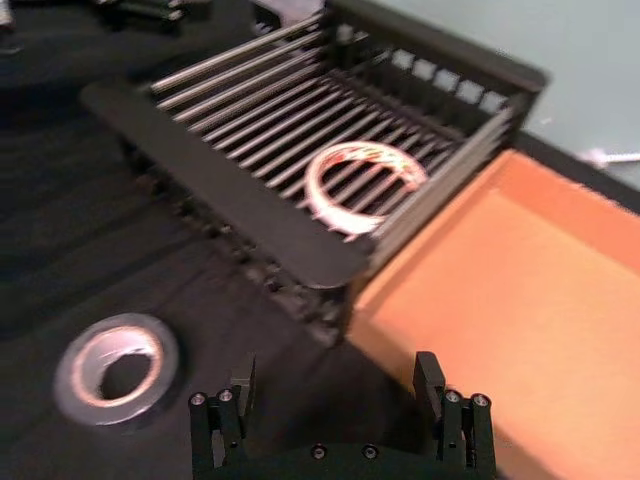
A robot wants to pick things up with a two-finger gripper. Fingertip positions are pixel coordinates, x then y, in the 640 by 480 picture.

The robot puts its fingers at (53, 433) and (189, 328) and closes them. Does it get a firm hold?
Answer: Yes

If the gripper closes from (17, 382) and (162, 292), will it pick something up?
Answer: No

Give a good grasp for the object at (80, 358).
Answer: [[60, 438], [187, 327]]

